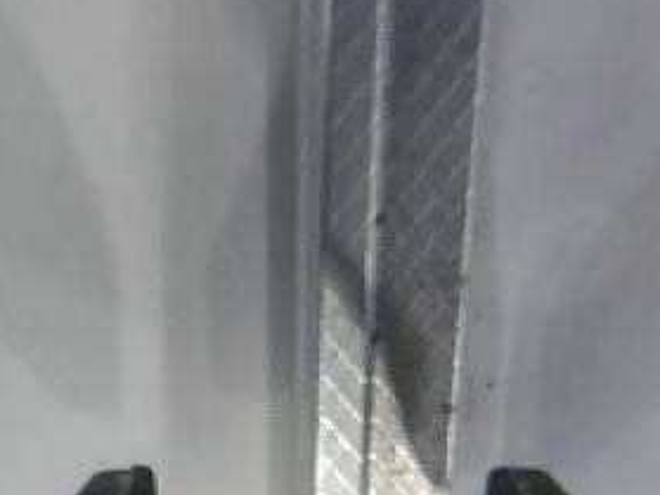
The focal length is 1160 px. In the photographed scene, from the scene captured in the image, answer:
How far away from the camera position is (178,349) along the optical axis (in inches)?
5.53

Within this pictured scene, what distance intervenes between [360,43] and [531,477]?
0.048 meters

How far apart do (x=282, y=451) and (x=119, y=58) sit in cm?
5.4

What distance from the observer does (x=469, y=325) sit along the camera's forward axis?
0.451ft

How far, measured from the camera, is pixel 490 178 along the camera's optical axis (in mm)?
130

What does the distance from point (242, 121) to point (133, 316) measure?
0.027m

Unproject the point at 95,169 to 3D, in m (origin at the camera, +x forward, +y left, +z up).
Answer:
(0.129, 0.026, 0.009)

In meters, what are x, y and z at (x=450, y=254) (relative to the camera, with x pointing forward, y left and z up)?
(0.133, -0.014, -0.001)

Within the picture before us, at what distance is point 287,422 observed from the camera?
0.479 feet

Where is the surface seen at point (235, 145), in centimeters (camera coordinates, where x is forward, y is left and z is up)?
(13.0, 1.1, 1.1)

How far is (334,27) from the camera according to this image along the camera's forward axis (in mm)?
123

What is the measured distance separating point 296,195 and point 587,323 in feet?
0.126

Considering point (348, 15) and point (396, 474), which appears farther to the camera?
point (396, 474)

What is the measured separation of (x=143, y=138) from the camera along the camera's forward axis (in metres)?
0.129

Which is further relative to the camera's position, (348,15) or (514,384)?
(514,384)

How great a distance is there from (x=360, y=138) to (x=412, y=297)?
0.020 meters

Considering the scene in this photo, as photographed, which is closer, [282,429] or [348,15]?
[348,15]

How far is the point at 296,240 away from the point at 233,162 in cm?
1.2

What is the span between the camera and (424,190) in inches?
5.10

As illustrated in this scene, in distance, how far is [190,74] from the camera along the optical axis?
0.126m

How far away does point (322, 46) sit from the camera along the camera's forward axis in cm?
12.4
